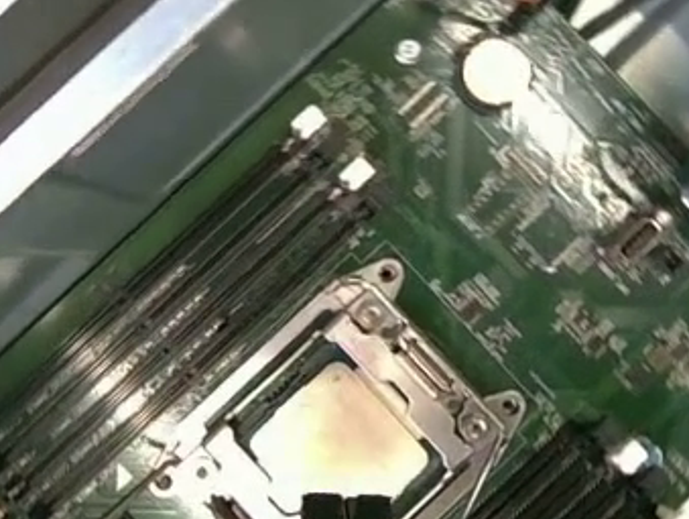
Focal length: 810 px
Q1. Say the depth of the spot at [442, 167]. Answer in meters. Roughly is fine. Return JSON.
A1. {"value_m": 0.25}

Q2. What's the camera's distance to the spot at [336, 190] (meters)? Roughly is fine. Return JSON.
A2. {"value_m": 0.25}

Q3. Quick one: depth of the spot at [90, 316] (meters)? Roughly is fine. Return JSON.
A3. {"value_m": 0.24}

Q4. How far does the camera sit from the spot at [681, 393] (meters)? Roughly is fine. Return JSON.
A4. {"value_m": 0.26}

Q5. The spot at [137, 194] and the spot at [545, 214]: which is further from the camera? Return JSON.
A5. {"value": "spot at [545, 214]"}

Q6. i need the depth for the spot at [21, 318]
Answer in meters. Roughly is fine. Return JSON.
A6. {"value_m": 0.23}

